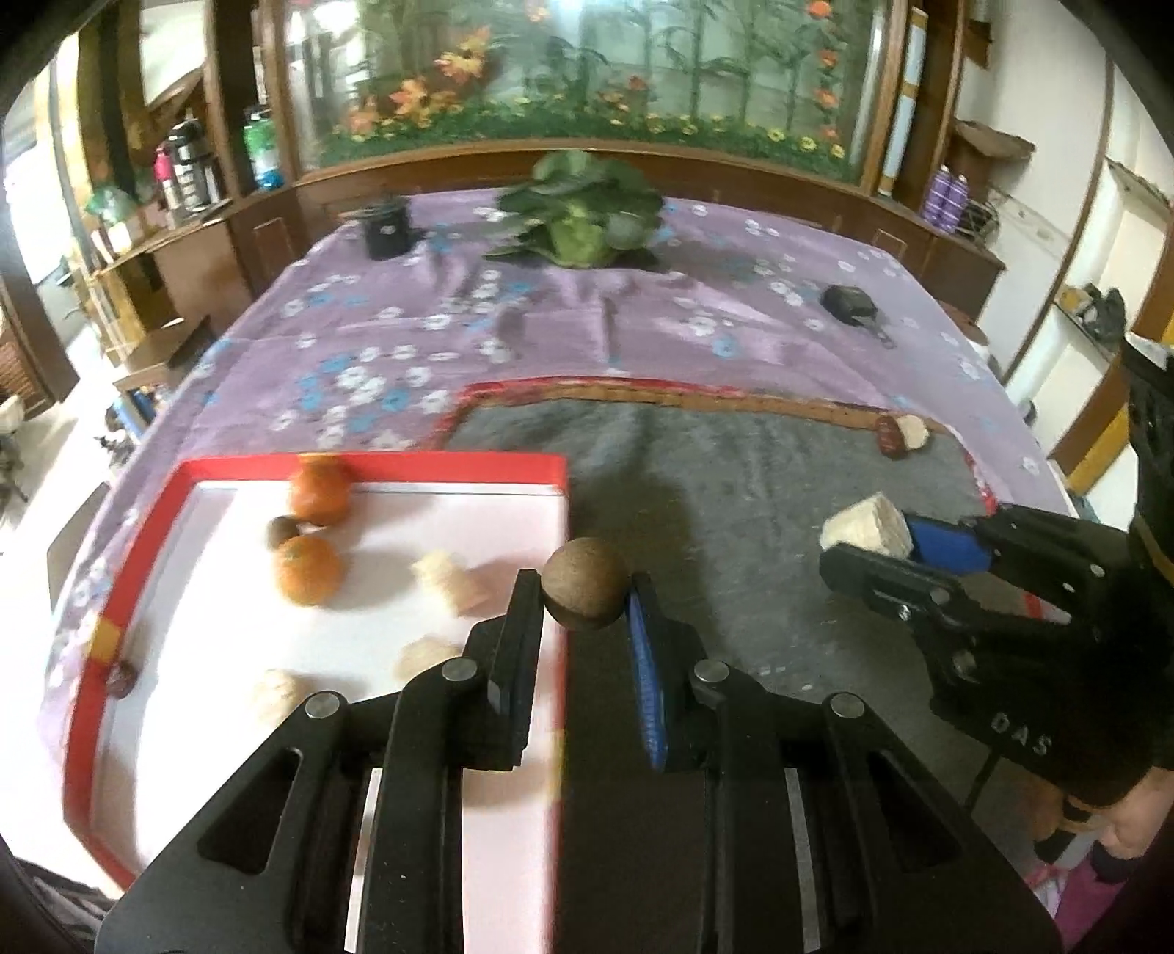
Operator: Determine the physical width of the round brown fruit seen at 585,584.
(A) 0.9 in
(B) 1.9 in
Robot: (A)
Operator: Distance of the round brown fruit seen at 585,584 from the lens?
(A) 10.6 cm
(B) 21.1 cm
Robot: (A)
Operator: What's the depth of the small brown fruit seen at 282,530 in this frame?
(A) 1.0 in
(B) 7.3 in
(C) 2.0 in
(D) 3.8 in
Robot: (B)
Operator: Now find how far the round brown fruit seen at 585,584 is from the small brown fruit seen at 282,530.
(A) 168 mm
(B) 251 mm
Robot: (A)
